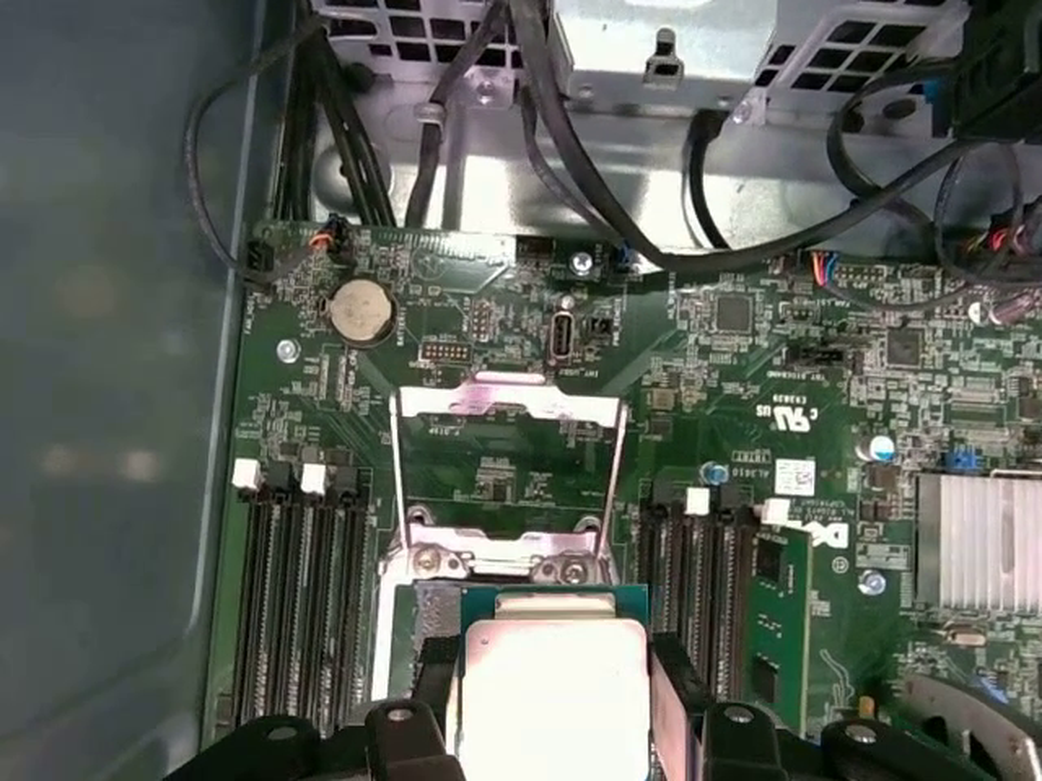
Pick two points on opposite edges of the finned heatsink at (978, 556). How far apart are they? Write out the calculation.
Physical span ≈ 4.2 cm
Opposite edges: (978, 475), (978, 610)
Apparent span = 610 - 475 = 135 px
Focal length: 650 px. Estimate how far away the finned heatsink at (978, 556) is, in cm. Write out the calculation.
Distance = focal length × physical span / apparent span = 650 × 4.2 / 135 = 20.2 cm
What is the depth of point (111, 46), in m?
0.14
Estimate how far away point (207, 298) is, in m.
0.20
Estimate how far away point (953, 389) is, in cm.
21.5
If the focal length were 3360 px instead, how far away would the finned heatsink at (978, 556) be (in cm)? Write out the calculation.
Distance = focal length × physical span / apparent span = 3360 × 4.2 / 135 = 104.5 cm
